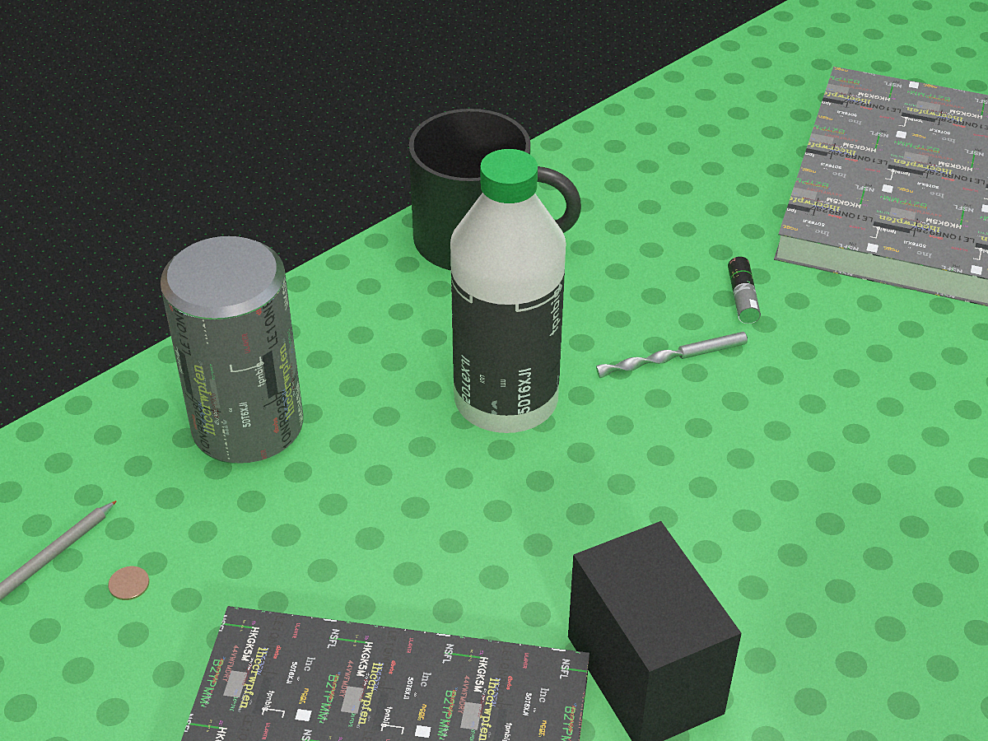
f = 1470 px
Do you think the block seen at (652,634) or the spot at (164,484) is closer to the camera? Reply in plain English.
The block seen at (652,634) sits closer.
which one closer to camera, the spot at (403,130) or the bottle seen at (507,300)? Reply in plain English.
The bottle seen at (507,300), I think.
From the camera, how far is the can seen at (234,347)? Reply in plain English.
Around 30.6 inches.
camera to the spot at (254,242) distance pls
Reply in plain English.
Depth: 31.5 inches.
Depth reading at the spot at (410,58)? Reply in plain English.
About 103.7 inches.
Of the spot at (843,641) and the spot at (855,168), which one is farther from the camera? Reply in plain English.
The spot at (855,168) is the more distant one.
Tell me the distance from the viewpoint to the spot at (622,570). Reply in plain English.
I'd say 27.9 inches.
